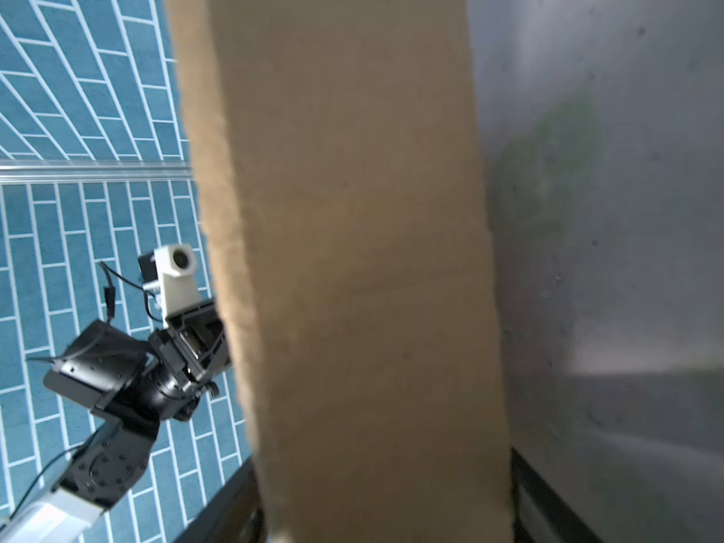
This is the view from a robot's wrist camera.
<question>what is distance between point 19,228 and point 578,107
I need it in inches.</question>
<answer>About 37.4 inches.</answer>
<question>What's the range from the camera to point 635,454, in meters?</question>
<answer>About 0.070 meters.</answer>
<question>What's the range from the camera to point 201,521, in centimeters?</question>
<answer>About 6.7 centimeters.</answer>
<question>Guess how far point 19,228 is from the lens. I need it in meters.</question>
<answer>About 0.664 meters.</answer>
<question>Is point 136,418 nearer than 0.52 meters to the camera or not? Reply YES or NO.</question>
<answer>YES.</answer>
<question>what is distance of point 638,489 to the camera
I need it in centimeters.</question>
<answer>About 7.0 centimeters.</answer>
